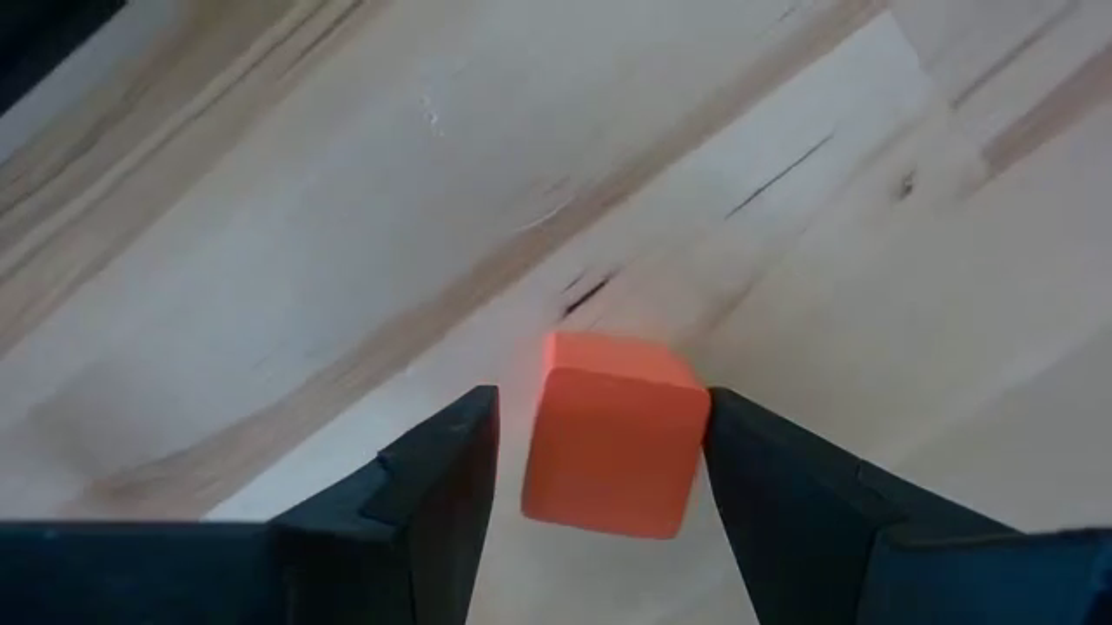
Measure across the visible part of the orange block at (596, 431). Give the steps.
Actual span ≈ 2.9 cm
Edges: (537, 422), (699, 448)
Apparent span = √((699 - 537)² + (448 - 422)²) = 164 px
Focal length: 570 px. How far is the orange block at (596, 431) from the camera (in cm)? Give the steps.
Depth = focal length · actual span / apparent span = 570 · 2.9 / 164 = 10.1 cm
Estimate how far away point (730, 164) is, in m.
0.122
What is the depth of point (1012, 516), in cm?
13.3
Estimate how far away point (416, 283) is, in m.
0.128
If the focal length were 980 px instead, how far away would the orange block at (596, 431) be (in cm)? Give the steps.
Depth = focal length · actual span / apparent span = 980 · 2.9 / 164 = 17.3 cm
